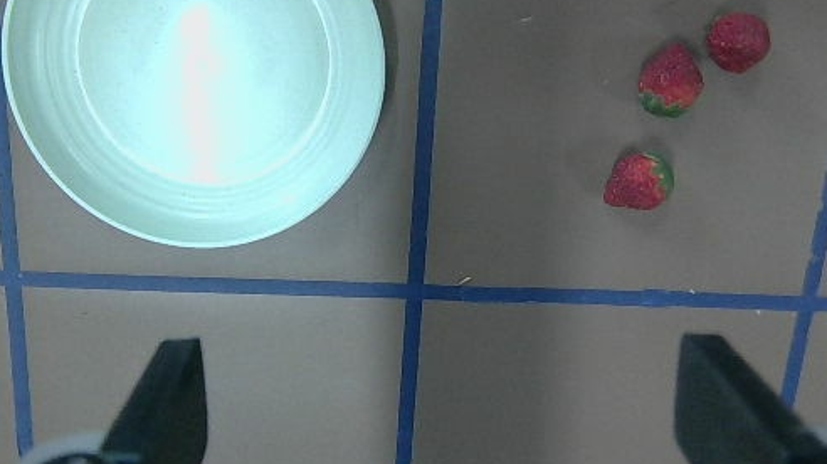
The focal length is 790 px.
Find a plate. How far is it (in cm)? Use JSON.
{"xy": [192, 46], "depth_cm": 42.2}
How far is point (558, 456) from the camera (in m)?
0.500
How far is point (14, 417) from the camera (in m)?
0.488
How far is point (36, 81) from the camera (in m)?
0.414
